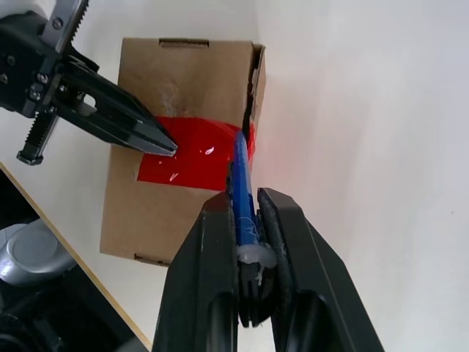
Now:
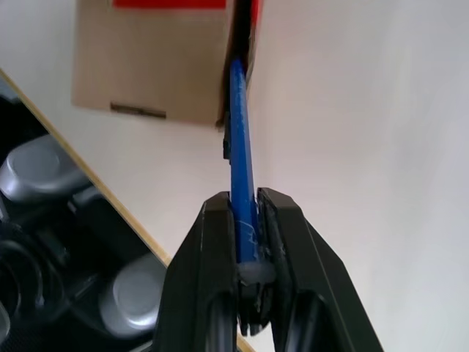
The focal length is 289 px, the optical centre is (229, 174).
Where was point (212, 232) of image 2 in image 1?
on the gripper
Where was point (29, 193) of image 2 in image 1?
[25, 274]
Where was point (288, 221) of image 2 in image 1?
on the gripper
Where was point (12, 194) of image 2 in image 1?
[9, 277]
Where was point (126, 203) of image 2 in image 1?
[134, 311]
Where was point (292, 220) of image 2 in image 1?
on the gripper
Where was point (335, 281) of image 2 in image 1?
on the gripper
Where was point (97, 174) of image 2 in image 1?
[107, 283]
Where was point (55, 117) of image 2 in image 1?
[69, 229]
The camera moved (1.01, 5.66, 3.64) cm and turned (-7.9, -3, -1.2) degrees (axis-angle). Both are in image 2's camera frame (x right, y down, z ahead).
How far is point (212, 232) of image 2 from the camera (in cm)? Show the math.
Match in image 1: it moves with the camera, so can't triangulate
Depth ~ 6.8 cm
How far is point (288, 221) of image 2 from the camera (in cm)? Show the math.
Match in image 1: it moves with the camera, so can't triangulate
Depth ~ 7.1 cm
